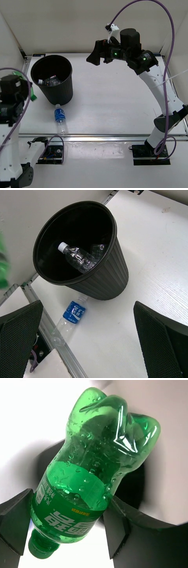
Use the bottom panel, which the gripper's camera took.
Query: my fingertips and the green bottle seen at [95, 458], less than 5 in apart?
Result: yes
